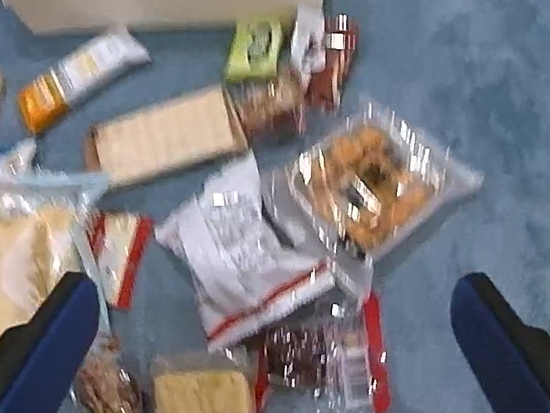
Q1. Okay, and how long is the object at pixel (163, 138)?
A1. Roughly 124 mm.

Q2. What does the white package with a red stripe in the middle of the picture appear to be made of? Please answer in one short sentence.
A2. It appears to be made of flexible plastic film.

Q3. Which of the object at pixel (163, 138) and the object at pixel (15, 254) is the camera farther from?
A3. The object at pixel (163, 138).

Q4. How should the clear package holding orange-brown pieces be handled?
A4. Grip gently and avoid crushing it.

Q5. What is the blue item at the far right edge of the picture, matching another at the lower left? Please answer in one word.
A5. Gripper

